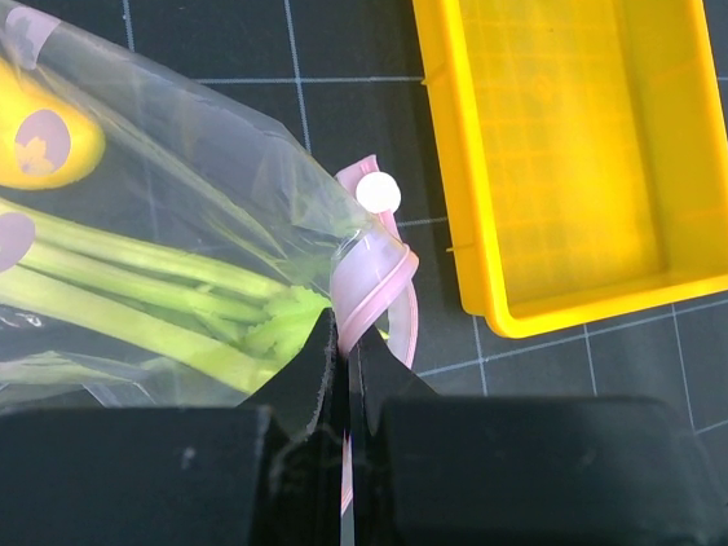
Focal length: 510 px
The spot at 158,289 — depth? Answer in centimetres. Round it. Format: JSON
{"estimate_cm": 30}
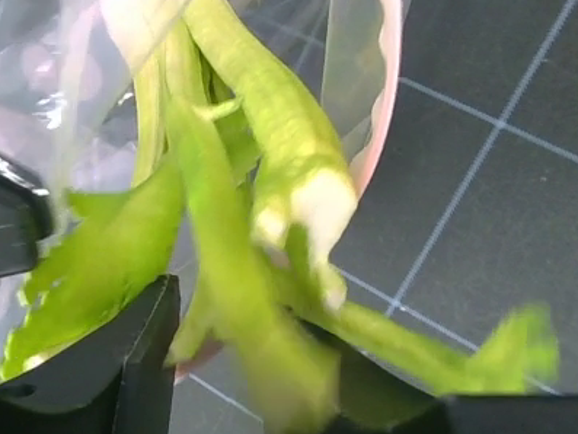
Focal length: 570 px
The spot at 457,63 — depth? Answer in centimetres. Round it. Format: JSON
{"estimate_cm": 30}
